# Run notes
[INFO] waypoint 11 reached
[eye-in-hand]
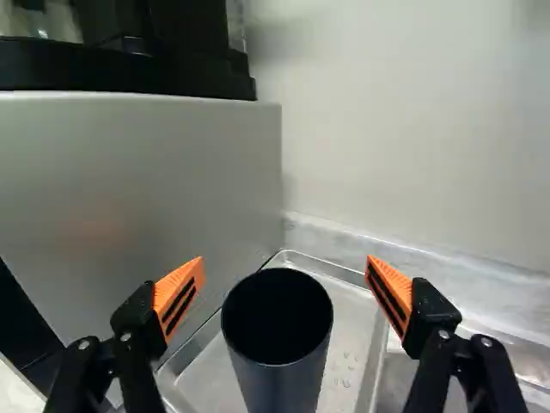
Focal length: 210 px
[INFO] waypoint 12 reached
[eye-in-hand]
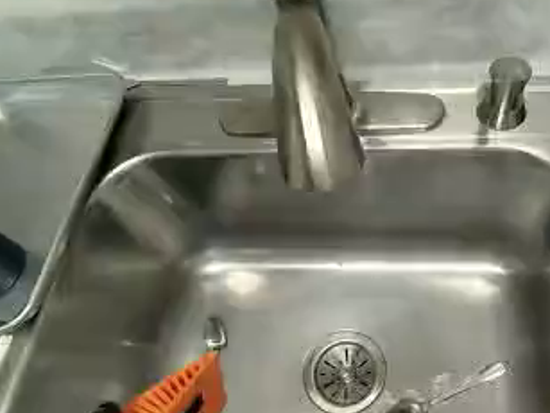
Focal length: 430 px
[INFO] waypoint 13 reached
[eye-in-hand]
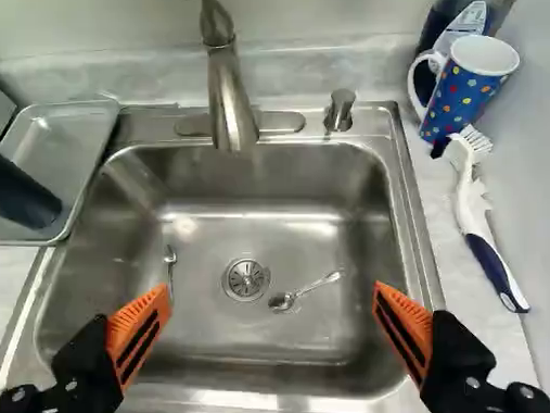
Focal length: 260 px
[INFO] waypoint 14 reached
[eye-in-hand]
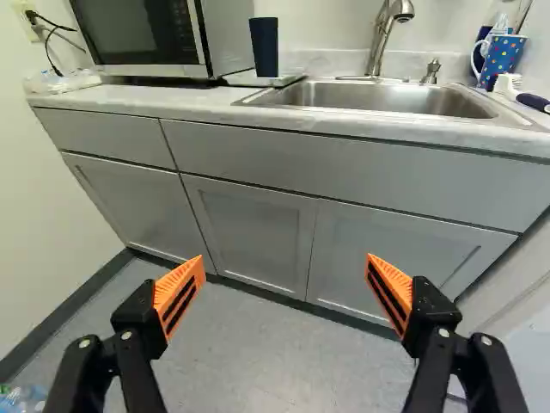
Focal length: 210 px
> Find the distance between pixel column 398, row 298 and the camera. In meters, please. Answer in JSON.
{"value_m": 0.127}
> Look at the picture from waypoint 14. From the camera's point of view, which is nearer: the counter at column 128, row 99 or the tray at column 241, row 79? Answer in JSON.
{"value": "counter"}
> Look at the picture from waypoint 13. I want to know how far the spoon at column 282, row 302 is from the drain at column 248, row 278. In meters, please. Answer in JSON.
{"value_m": 0.099}
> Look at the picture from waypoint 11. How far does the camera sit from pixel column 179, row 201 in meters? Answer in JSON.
{"value_m": 0.221}
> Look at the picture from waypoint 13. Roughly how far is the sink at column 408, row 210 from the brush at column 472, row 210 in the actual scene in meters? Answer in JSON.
{"value_m": 0.089}
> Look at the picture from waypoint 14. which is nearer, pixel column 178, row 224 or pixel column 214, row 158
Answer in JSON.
{"value": "pixel column 214, row 158"}
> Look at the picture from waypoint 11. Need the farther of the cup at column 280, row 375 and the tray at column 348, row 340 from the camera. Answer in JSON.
{"value": "tray"}
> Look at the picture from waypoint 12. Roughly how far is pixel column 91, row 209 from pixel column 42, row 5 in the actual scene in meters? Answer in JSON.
{"value_m": 0.243}
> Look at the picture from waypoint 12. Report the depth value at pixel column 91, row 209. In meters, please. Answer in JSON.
{"value_m": 0.550}
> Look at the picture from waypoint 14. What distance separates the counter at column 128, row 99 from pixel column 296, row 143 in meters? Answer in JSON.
{"value_m": 0.511}
